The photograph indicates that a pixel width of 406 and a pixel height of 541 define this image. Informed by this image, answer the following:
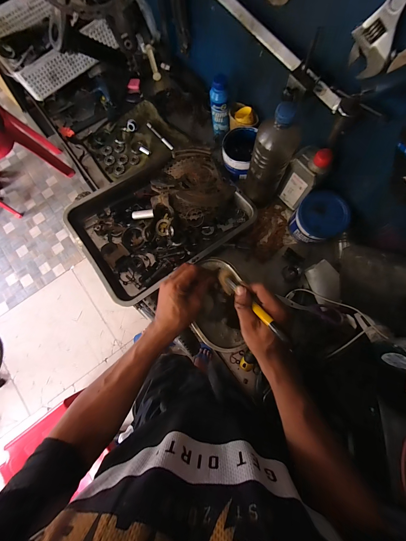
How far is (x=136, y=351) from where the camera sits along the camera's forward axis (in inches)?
15.43

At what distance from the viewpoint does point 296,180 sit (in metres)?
0.52

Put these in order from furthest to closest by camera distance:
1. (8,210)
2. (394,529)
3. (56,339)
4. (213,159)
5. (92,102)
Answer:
(8,210) > (56,339) > (92,102) > (213,159) > (394,529)

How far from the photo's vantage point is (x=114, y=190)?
0.62m

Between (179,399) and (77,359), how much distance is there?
1178 mm

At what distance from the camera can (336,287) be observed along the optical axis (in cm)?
55.8

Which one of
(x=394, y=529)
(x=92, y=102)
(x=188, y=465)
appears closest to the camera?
(x=188, y=465)

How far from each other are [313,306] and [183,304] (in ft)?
1.05

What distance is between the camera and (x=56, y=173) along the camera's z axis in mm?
1630

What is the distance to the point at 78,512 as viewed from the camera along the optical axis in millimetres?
214

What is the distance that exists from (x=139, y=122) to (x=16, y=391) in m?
1.56

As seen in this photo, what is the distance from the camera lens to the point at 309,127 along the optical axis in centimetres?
47.6

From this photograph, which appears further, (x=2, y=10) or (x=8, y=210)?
(x=8, y=210)

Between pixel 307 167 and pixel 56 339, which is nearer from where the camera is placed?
pixel 307 167

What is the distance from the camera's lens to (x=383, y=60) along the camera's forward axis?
1.040 ft

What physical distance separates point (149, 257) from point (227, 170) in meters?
0.29

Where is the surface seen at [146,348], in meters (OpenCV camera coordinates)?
(-0.094, 0.130, 0.397)

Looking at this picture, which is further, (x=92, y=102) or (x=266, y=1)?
(x=92, y=102)

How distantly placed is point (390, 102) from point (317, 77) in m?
0.13

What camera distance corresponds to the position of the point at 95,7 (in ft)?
1.20

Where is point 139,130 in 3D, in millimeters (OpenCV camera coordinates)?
(-183, -404, 688)

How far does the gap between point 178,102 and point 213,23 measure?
0.20 m

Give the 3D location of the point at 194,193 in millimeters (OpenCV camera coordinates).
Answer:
(-21, -183, 566)
